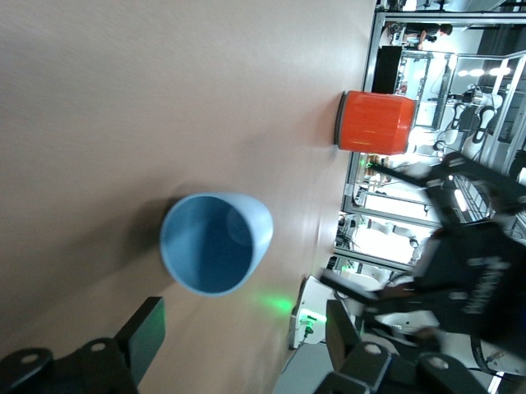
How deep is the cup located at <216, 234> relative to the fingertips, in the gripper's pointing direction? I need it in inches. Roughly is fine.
Around 6 in
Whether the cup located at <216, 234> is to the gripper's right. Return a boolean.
False
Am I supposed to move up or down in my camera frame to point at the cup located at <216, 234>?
Up
